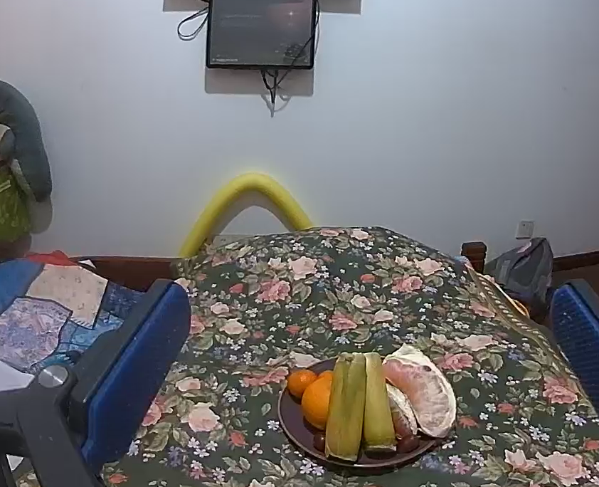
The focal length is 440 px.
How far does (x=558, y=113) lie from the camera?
1677mm

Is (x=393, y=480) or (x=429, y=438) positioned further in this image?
(x=429, y=438)

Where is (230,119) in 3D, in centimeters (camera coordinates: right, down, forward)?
(-26.8, -45.7, 160.3)

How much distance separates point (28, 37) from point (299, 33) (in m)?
1.140

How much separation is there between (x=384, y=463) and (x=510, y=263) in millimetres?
1430

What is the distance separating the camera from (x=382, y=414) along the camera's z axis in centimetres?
42.7

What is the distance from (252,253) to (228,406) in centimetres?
43.3

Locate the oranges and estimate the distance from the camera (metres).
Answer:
[316,396], 0.459 metres

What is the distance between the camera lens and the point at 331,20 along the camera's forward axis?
1479 millimetres

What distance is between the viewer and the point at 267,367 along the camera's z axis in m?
0.625

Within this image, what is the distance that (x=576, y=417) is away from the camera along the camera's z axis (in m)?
0.436

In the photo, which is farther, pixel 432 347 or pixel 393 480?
pixel 432 347

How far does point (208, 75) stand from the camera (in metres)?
1.532

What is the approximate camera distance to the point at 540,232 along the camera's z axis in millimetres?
1920

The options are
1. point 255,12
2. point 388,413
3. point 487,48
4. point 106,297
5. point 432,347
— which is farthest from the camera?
point 487,48

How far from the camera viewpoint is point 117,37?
1446mm

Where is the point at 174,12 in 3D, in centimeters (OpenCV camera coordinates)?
(-50.0, -82.8, 143.1)

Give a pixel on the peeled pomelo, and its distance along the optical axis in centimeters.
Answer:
(429, 394), 44.4 centimeters

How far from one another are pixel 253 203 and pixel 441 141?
2.639 ft
